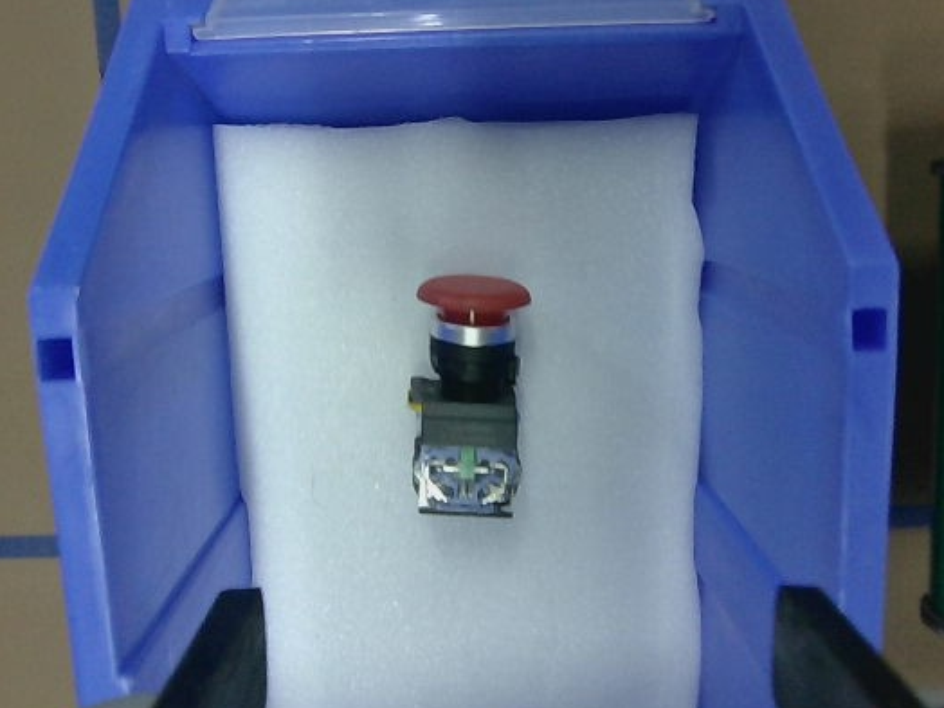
Gripper needs to go left or right to reach the red-capped button @ x=471, y=391?
left
To have my jaws aim straight at the red-capped button @ x=471, y=391, which way in my camera view: up or down?
up
